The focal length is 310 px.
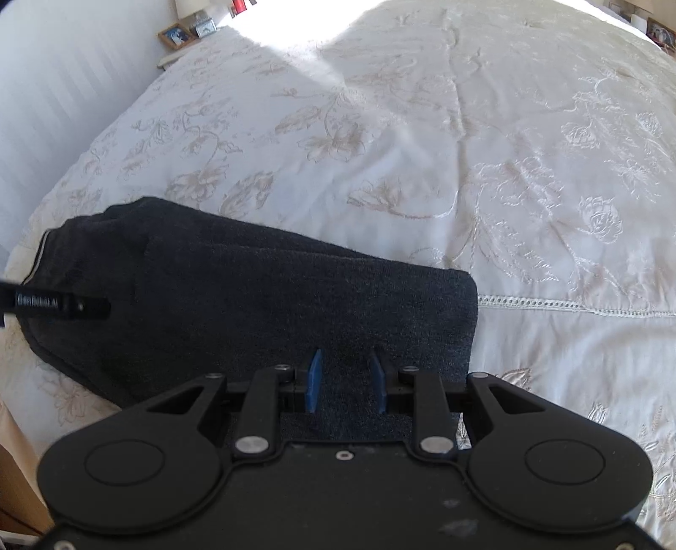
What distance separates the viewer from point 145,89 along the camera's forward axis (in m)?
1.237

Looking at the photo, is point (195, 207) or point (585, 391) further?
point (195, 207)

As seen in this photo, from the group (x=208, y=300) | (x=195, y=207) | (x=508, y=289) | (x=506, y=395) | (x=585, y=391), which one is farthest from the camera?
(x=195, y=207)

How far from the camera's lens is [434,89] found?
0.328 meters

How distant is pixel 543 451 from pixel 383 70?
48.1 centimetres

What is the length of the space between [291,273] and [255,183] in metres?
0.135

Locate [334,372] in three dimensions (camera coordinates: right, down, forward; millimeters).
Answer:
(-7, 49, 189)

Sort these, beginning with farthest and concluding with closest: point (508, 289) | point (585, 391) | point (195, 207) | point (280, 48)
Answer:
point (280, 48) > point (195, 207) > point (508, 289) > point (585, 391)

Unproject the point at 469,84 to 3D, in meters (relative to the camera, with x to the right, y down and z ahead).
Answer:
(0.158, -0.266, 0.325)

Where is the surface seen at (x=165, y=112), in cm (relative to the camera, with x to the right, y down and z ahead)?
(-35.9, -35.4, 48.2)

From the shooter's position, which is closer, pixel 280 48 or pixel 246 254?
pixel 246 254

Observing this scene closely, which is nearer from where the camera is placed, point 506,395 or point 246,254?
point 506,395

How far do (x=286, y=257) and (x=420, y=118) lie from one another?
214 mm

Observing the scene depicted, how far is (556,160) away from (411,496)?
31.9 centimetres

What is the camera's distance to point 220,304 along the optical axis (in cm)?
22.6

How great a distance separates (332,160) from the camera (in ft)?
0.951

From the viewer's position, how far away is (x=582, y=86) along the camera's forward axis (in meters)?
0.300

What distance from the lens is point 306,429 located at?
0.170 meters

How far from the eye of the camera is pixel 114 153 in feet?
1.500

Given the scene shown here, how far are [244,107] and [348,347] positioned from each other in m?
0.396

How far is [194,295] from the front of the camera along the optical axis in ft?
0.767

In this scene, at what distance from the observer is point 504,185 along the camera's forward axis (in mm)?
237

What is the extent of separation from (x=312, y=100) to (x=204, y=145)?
0.513 feet
